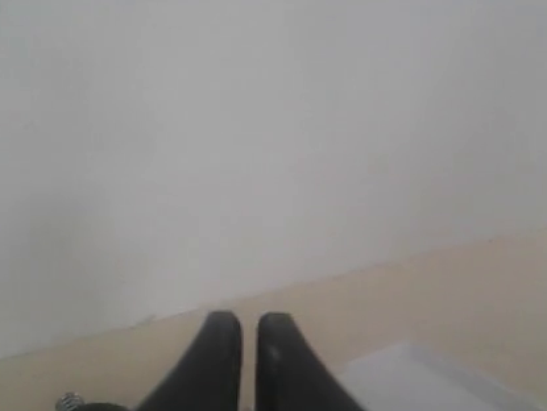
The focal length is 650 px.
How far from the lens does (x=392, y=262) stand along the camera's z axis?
986mm

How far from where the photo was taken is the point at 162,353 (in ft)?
2.431

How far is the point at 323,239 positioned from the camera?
89.8 centimetres

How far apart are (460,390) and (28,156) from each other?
503 millimetres

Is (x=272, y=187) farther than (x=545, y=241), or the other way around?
(x=545, y=241)

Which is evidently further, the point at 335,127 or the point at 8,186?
the point at 335,127

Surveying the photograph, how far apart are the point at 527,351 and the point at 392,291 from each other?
197 millimetres

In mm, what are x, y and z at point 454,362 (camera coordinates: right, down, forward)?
(197, 172, 716)

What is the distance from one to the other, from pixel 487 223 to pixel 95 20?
0.692 metres

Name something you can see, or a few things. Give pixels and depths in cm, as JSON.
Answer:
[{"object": "tray", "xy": [447, 410], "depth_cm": 64.0}]

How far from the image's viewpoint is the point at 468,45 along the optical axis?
897mm

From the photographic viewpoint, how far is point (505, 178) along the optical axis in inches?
40.71

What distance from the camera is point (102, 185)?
0.708 m

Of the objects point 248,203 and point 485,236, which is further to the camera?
point 485,236

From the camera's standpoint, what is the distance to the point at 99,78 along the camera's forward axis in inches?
26.35

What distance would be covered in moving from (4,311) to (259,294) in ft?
1.054

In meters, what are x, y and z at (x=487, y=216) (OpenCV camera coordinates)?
(0.340, 0.018, 1.046)

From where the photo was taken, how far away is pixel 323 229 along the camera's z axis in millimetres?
892
